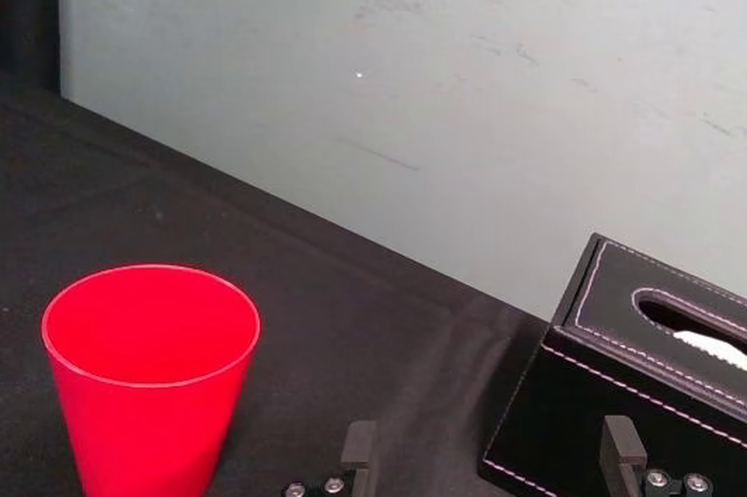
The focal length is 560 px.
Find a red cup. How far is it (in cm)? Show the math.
Position in the image: (148, 389)
Edge pixels: (63, 415), (247, 367)
Size in pixels = √((247 − 63)² + (415 − 367)²) = 190 px
True size ≈ 5.7 cm
Depth = focal length × true size ÷ size in pixels = 560 × 5.7 ÷ 190 = 16.8 cm
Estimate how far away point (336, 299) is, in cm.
36.0
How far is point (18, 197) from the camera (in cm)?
34.7
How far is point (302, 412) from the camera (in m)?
0.274
